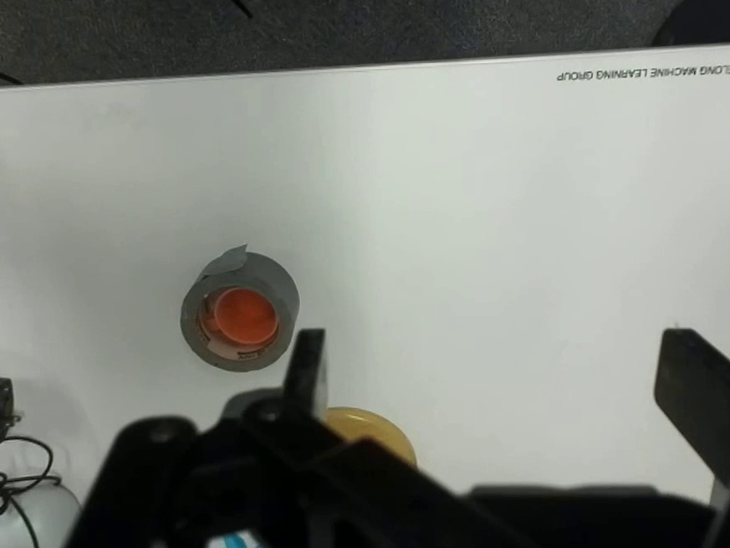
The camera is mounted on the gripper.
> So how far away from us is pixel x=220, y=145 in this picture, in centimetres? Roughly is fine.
54 centimeters
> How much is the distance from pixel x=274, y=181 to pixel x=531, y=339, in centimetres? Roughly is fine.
29 centimeters
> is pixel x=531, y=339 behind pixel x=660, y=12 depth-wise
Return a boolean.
false
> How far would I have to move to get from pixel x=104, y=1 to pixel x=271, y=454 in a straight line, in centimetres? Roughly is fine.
129 centimeters
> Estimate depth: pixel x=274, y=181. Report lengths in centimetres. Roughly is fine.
55 centimeters
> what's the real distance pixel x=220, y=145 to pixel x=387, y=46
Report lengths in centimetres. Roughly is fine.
75 centimeters
